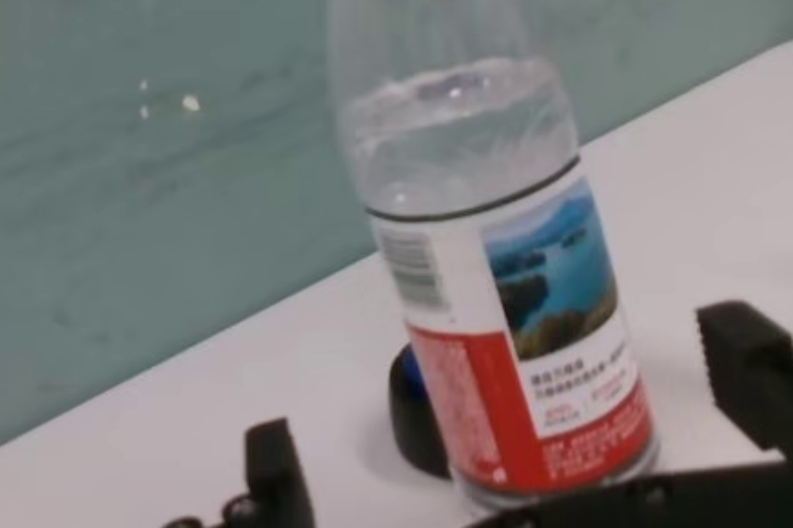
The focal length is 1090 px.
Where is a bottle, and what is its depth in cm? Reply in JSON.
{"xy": [485, 196], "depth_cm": 28.7}
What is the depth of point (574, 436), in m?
0.307
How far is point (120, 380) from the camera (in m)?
0.578
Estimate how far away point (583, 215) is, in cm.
29.7
